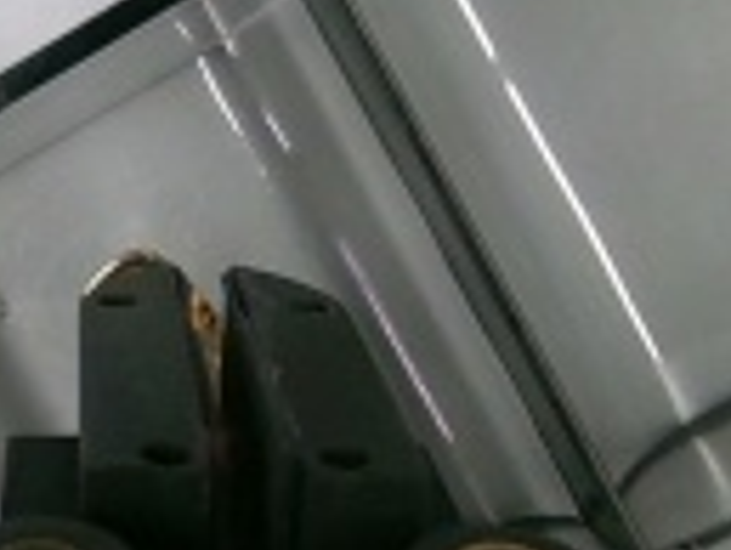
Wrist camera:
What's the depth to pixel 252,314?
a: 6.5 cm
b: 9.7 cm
b
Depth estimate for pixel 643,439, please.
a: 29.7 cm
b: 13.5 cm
b
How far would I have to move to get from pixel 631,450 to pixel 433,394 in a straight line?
2.1 cm
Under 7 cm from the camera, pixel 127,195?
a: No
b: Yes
a
